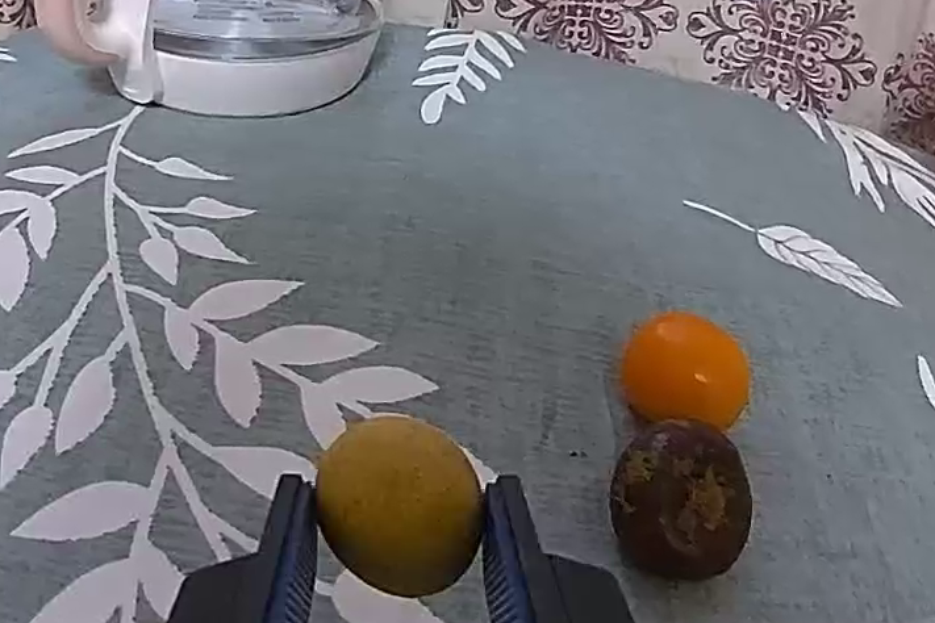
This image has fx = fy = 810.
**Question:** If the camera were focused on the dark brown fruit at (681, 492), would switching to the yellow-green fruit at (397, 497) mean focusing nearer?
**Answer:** Yes

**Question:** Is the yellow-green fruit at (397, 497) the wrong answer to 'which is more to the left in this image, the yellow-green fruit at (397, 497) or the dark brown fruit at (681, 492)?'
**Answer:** No

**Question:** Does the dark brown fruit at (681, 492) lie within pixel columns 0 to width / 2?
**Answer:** No

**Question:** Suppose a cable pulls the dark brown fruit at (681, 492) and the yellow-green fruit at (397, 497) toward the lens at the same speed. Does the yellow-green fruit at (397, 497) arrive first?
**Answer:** Yes

